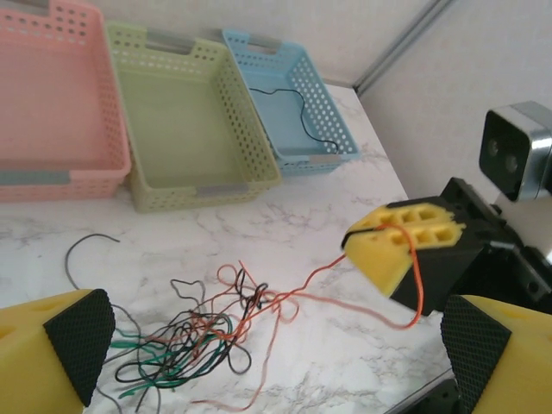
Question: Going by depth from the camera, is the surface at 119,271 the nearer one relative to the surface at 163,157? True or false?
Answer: true

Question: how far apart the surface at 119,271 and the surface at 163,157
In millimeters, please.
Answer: Roughly 189 mm.

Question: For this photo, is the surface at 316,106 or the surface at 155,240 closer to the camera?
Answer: I'd say the surface at 155,240.

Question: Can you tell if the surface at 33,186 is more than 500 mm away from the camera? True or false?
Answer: false

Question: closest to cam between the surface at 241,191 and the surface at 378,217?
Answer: The surface at 378,217, I think.

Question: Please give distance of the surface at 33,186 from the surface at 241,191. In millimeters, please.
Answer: Roughly 243 mm in a straight line.

